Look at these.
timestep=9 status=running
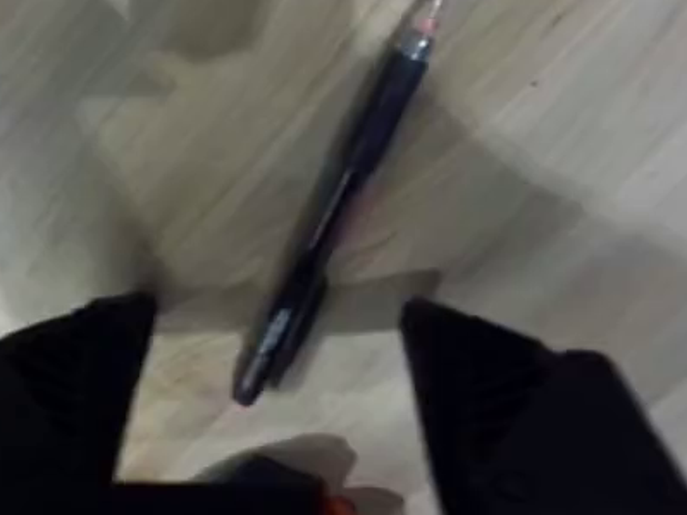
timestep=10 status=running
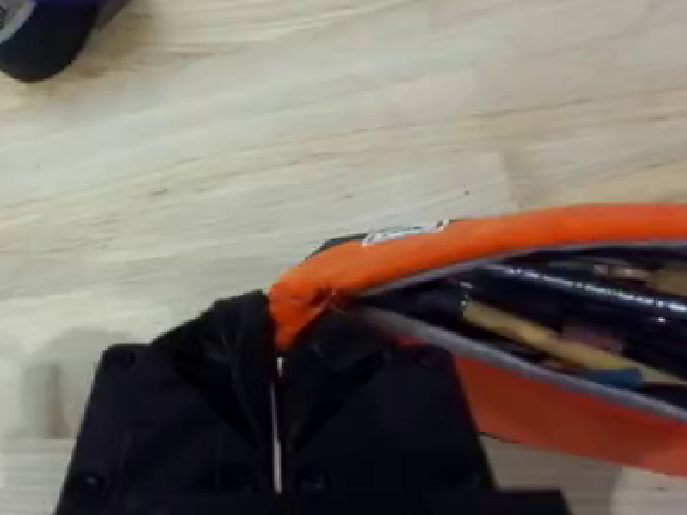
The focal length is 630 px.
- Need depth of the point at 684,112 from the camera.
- Approx. 303 mm
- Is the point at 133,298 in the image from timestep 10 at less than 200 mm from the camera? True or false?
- False
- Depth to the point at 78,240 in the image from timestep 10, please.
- Approx. 389 mm
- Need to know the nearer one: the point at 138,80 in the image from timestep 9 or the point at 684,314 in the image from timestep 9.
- The point at 138,80 in the image from timestep 9
